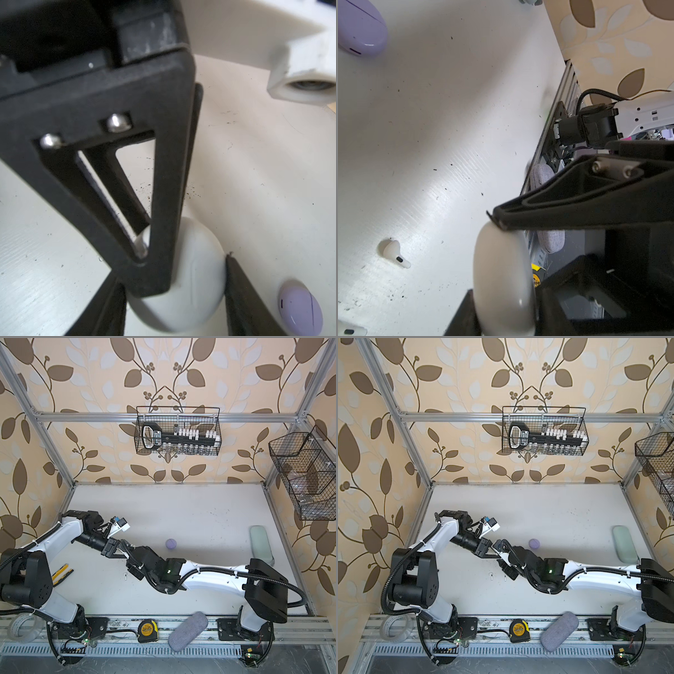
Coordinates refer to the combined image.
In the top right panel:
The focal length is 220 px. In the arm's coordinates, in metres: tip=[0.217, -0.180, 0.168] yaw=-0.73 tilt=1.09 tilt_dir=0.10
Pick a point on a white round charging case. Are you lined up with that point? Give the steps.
White round charging case: at (504, 294)
Where the gripper would land if it went straight down: (363, 270)
Offset right in the picture: about -0.021 m (measured parallel to the ground, though from here the point appears right of the landing spot)
Offset up in the picture: about 0.008 m (measured parallel to the ground, though from here the point appears below the landing spot)
Picture right, in the arm's axes = (cos(yaw), sin(yaw)) = (cos(-0.73), sin(-0.73)) = (0.745, -0.667)
Picture up, in the arm's axes = (-sin(yaw), cos(yaw)) = (0.667, 0.745)
Move = offset right * picture right + offset up * picture up = -0.021 * (0.745, -0.667) + 0.008 * (0.667, 0.745) = (-0.010, 0.020) m
New position = tip + move = (0.217, -0.180) + (-0.010, 0.020) = (0.207, -0.160) m
Distance to move = sqrt((-0.010)^2 + 0.020^2) = 0.022 m
Lined up (within 0.02 m)? 0.022 >= 0.02, so no
